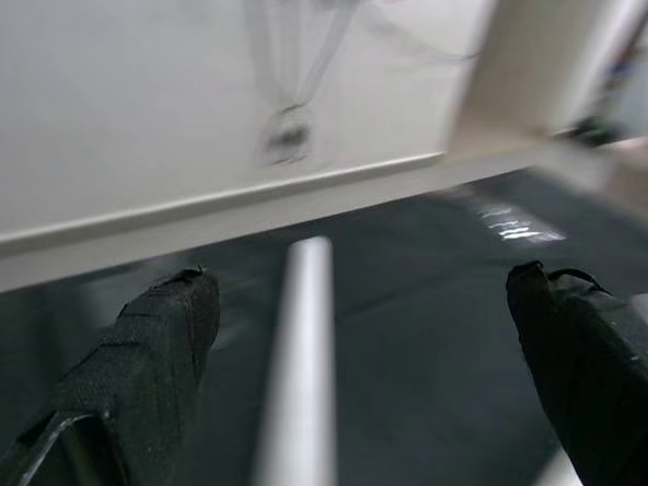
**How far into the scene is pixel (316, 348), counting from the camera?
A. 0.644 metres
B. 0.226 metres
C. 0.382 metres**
C.

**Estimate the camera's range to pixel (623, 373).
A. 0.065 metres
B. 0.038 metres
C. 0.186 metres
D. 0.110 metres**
A.

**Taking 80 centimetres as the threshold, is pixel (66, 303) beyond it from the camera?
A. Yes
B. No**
B.

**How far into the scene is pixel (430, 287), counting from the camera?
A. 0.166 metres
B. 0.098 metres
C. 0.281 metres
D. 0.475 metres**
D.

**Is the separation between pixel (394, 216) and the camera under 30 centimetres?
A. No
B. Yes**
A.

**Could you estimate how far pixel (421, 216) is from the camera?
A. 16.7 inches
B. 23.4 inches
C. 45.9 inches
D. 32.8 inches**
B.

